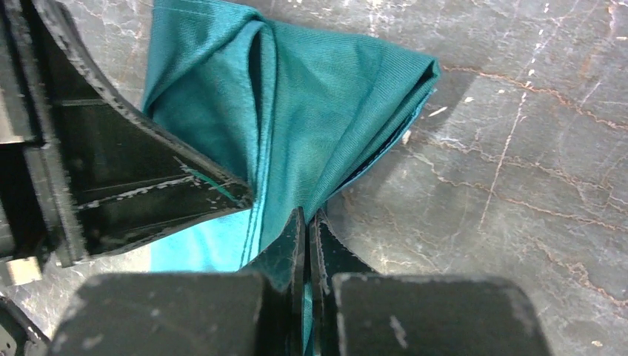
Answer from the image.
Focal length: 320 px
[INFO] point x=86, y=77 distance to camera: 4.3 in
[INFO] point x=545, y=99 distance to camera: 5.1 in
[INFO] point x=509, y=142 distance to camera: 5.4 in
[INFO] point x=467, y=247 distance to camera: 5.9 in
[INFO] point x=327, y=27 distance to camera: 6.1 in
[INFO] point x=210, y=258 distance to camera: 7.7 in
